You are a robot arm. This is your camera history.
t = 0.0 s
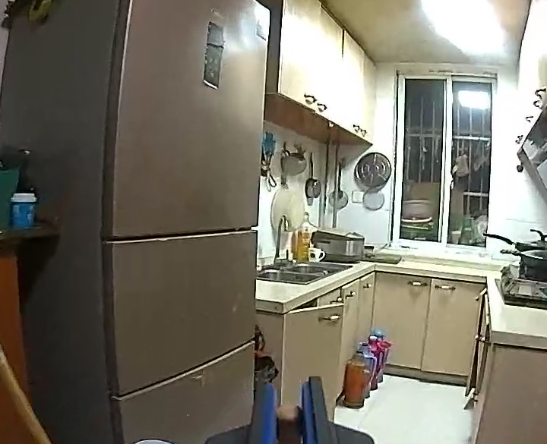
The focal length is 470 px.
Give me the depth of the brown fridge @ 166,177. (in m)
1.05 meters
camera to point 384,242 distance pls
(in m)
3.53 meters
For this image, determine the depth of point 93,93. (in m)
0.97 meters
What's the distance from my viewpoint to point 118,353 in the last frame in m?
0.94 meters
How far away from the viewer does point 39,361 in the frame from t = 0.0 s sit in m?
1.10 meters
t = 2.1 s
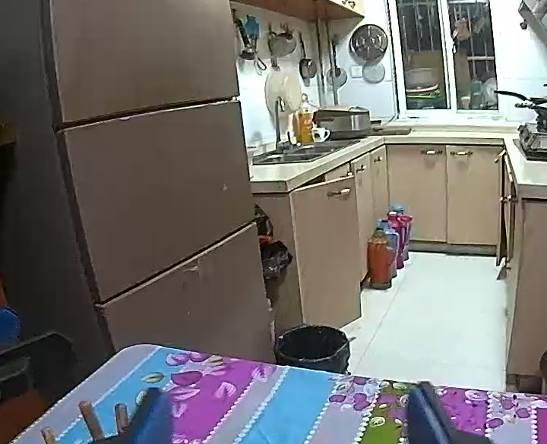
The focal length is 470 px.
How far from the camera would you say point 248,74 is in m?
2.50 meters
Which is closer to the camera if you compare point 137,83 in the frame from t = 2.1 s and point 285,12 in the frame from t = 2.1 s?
point 137,83 in the frame from t = 2.1 s
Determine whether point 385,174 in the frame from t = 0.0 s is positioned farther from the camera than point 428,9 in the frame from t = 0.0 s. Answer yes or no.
yes
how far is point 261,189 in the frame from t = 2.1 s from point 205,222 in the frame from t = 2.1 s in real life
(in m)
0.65 meters
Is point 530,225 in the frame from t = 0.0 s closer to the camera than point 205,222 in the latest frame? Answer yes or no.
no
